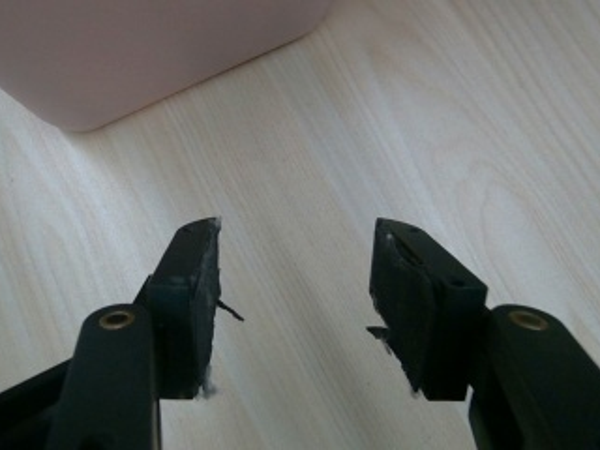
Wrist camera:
Check whether the distance from the camera to pixel (300, 224) is below 8.9 cm. Return a boolean. -> False
Between pixel (576, 171) and pixel (317, 360), what's closest to the camera? -> Pixel (317, 360).
depth of pixel (222, 220)
Round it. -> 18 cm.
Range to pixel (430, 194)? Round it. -> 20 cm.
What's the depth to pixel (516, 66)? Round it. -> 21 cm.
distance camera pixel (60, 209)
Round it. -> 18 cm.
